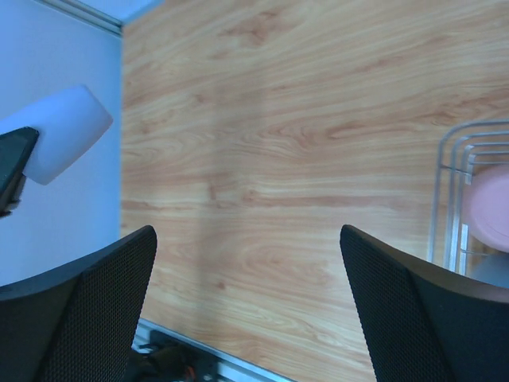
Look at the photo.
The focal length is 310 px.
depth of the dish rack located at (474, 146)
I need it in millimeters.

326

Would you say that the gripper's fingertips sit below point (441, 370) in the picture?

no

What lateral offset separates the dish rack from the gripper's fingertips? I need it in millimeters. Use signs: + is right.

240

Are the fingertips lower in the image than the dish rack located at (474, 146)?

yes

